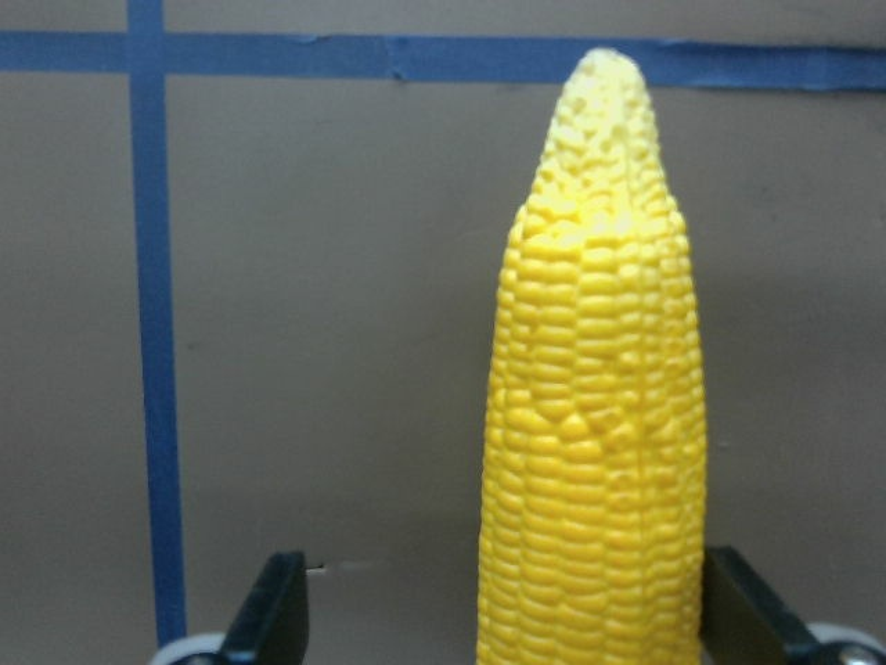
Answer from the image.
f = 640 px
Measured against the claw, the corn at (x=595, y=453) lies right.
